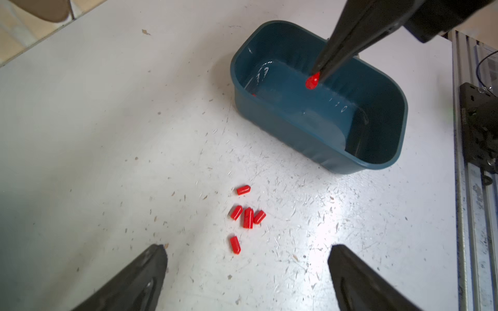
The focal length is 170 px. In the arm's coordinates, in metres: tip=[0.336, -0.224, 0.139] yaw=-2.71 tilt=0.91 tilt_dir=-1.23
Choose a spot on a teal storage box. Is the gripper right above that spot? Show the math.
Teal storage box: pixel (341, 122)
Going straight down, the gripper lands at: (236, 245)
Offset right in the picture ≈ 0.176 m
Offset up in the picture ≈ 0.177 m
Picture right, in the arm's axes = (cos(yaw), sin(yaw)) = (cos(-2.71), sin(-2.71)) = (-0.908, -0.418)
Picture up, in the arm's axes = (-sin(yaw), cos(yaw)) = (0.418, -0.908)
Move = offset right * picture right + offset up * picture up = 0.176 * (-0.908, -0.418) + 0.177 * (0.418, -0.908) = (-0.086, -0.234) m
Target = tip + move = (0.336, -0.224) + (-0.086, -0.234) = (0.250, -0.458) m
Distance to move = sqrt((-0.086)^2 + (-0.234)^2) = 0.249 m
Lined up (within 0.02 m)? 0.249 >= 0.02, so no
